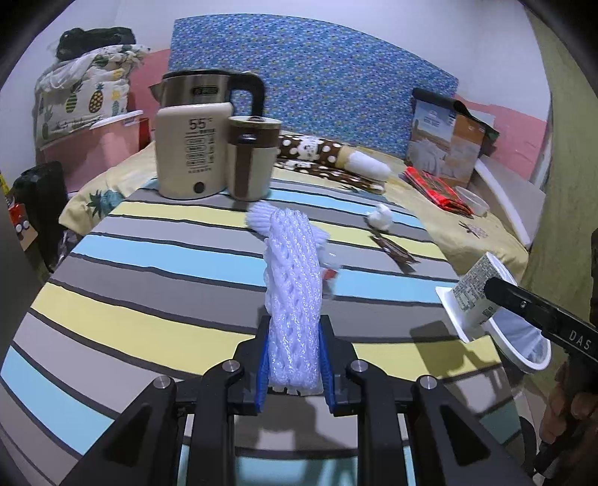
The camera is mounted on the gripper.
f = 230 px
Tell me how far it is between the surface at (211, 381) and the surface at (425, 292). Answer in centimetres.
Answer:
28.1 cm
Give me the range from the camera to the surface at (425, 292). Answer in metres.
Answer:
0.267 m
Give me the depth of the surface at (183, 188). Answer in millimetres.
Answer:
330 mm
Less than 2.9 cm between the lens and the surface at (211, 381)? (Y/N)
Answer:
N
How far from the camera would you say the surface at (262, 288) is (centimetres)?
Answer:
22.9 cm
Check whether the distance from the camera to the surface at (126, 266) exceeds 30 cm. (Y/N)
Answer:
N
